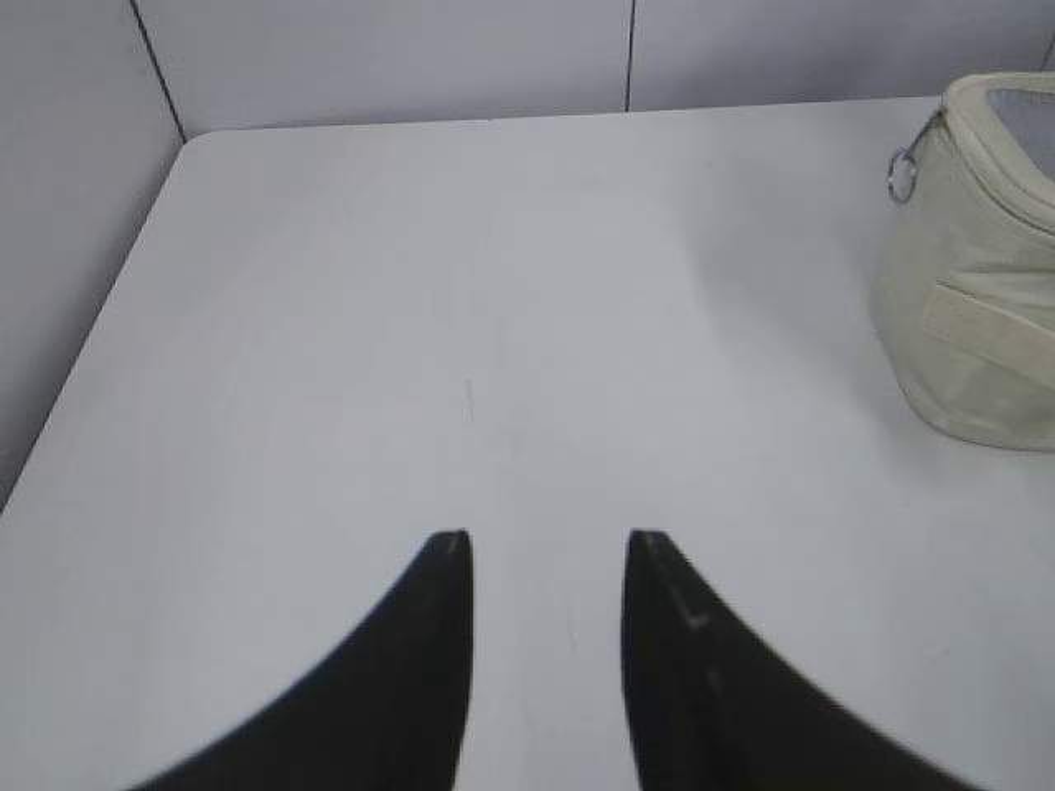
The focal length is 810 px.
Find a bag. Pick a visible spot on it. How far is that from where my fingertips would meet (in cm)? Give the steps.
Where the fingertips would meet: at (546, 608), depth ~ 12.0 cm
Bag: at (973, 295), depth ~ 40.4 cm
Forward = object depth - fingertip depth = 40.4 - 12.0 = 28.4 cm
Right of the fingertips ~ 21.7 cm
Down from the fingertips ~ -7.1 cm
Total distance = sqrt(forward**2 + right**2 + down**2) = sqrt(28.4**2 + 21.7**2 + (-7.1)**2) = 36.4 cm
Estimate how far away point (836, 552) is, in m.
0.405
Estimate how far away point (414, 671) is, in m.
0.080
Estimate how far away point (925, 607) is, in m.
0.384
